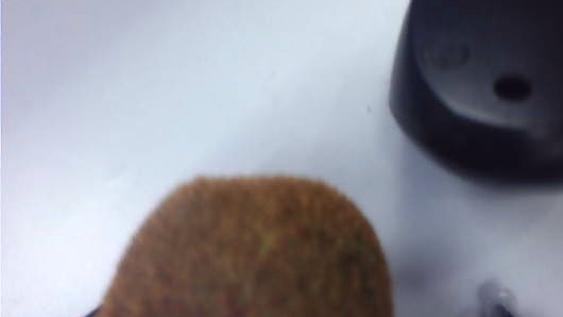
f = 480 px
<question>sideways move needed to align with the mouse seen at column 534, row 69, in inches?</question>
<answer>Right: 1.7 inches</answer>
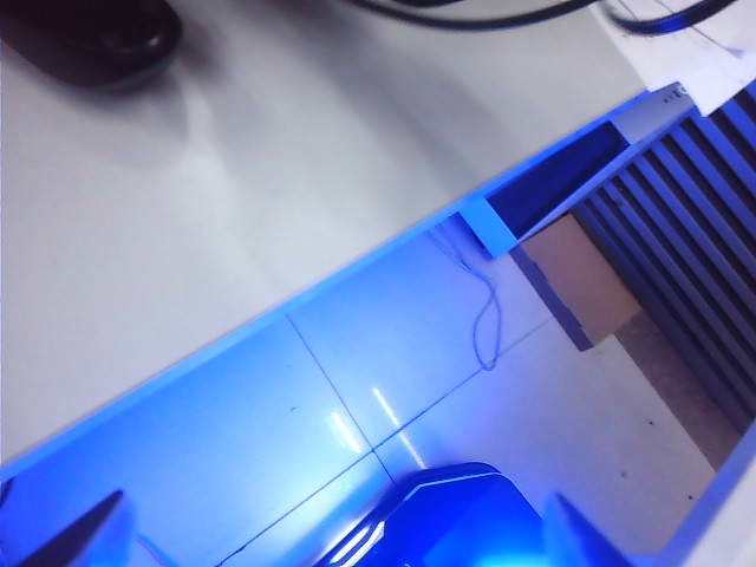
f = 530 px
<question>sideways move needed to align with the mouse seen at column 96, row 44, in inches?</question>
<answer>Left: 4.8 inches</answer>
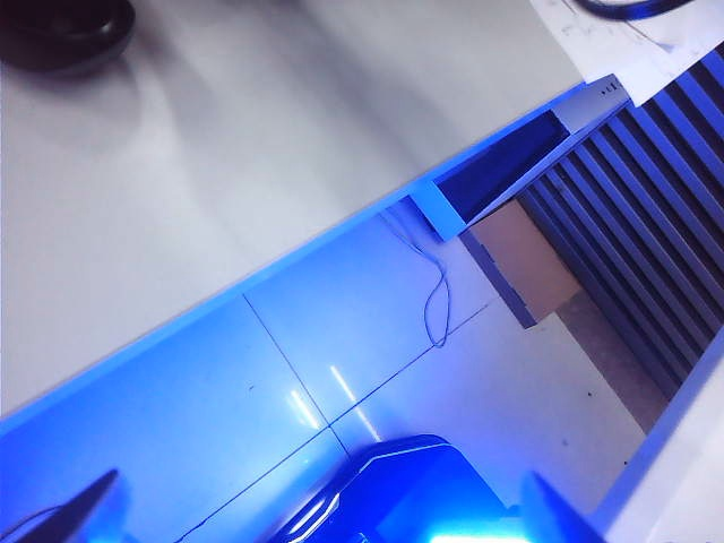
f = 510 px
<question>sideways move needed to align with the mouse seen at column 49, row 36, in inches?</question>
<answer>Left: 5.4 inches</answer>
